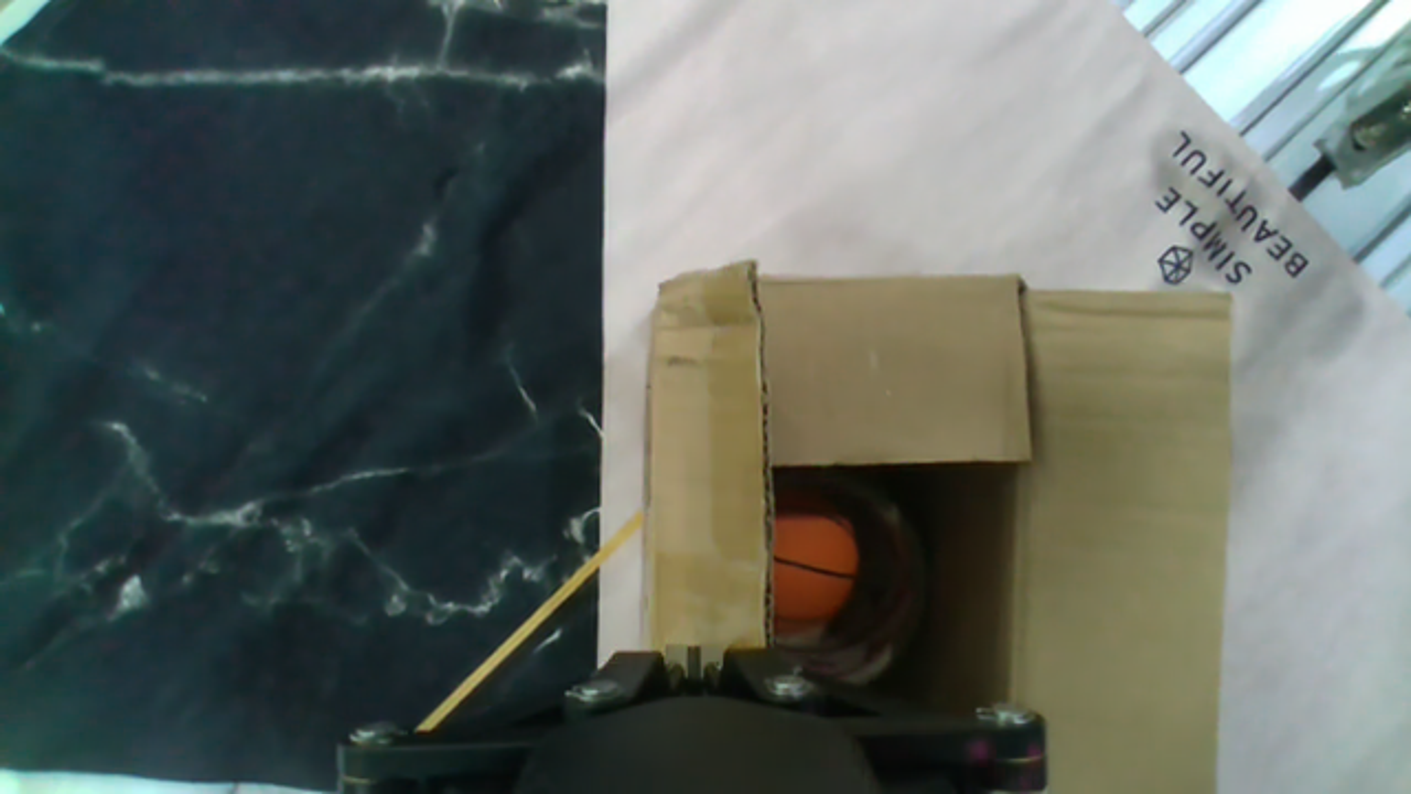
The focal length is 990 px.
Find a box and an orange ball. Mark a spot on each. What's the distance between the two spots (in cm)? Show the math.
Box: pixel (1026, 404), depth ≈ 30.0 cm
Orange ball: pixel (816, 543), depth ≈ 38.3 cm
Offset across the image ≈ 7.7 cm
Depth offset = 38.3 - 30.0 = 8.3 cm
Distance = sqrt(offset across the image^2 + depth offset^2) = sqrt(7.7^2 + 8.3^2) = 11.3 cm
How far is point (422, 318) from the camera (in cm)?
42.9
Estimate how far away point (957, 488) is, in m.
0.348
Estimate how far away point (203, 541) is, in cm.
42.2
